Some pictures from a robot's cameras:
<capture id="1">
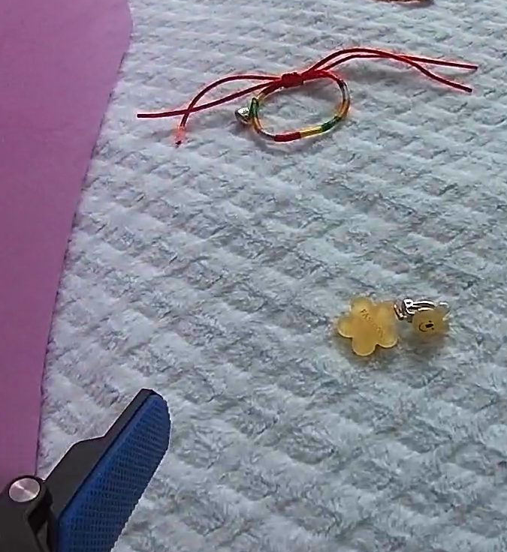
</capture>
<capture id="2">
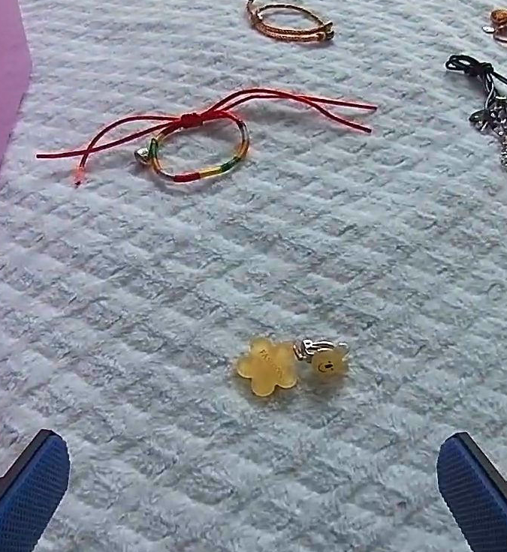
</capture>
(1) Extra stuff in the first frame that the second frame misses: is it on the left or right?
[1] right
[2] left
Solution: [2] left
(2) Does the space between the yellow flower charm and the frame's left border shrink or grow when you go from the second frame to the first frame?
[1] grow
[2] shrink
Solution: [1] grow
